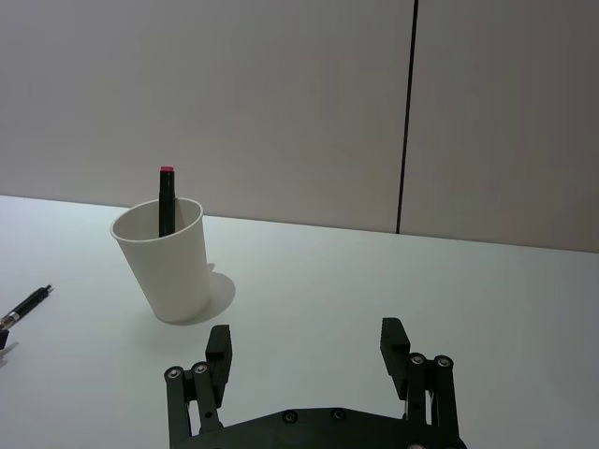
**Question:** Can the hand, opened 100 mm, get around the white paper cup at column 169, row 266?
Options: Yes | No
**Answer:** Yes

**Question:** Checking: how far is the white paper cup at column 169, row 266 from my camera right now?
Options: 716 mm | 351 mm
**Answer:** 351 mm

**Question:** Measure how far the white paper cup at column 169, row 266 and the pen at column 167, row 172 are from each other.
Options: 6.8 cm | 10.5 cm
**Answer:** 10.5 cm

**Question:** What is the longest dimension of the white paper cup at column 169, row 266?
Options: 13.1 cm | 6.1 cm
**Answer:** 13.1 cm

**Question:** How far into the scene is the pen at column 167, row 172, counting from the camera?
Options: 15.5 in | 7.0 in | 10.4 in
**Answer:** 15.5 in

